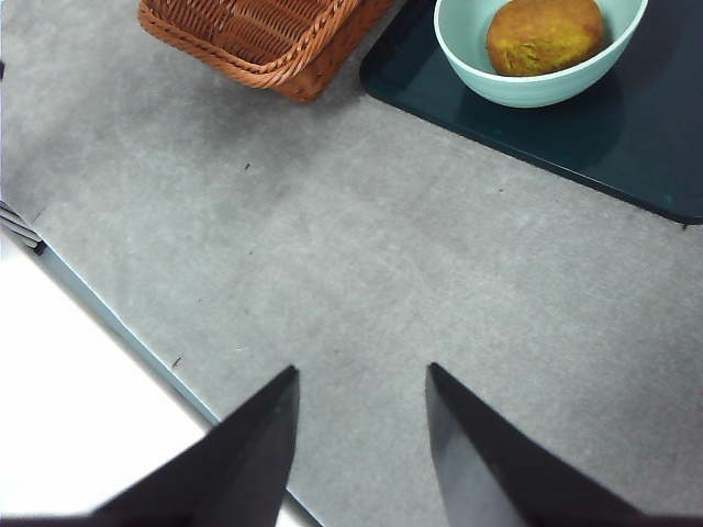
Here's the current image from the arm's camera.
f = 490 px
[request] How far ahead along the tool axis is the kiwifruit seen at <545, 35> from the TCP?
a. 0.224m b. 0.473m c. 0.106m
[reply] a
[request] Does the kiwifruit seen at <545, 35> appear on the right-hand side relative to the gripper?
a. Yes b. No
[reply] a
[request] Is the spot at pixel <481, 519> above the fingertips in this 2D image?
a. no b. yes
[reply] a
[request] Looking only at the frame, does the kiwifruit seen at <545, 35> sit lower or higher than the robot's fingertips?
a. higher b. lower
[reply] a
